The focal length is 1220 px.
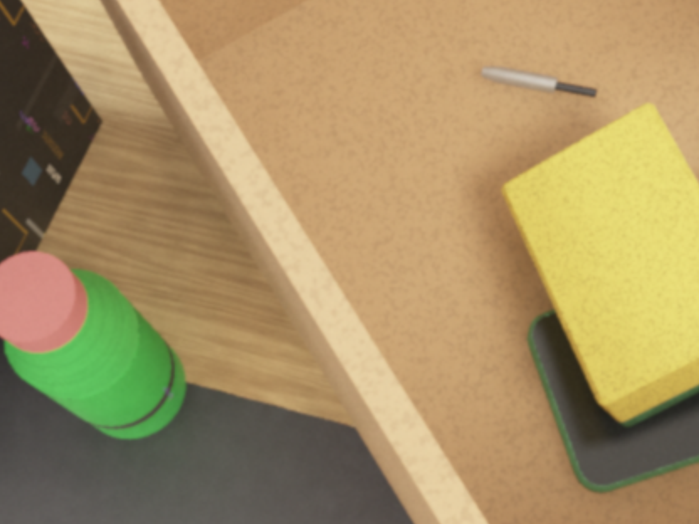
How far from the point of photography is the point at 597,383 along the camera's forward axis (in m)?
0.432

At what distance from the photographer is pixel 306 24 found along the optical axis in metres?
0.550

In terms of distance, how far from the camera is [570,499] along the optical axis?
0.469 m

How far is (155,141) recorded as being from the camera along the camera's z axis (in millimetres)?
541

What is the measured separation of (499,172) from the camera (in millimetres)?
517

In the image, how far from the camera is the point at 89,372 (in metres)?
0.414

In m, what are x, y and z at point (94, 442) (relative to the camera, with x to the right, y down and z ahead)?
(-0.104, 0.074, 0.501)

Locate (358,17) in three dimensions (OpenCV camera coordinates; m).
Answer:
(0.004, -0.109, 0.548)

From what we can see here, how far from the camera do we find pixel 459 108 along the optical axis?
0.529m

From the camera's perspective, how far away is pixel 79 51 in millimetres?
560
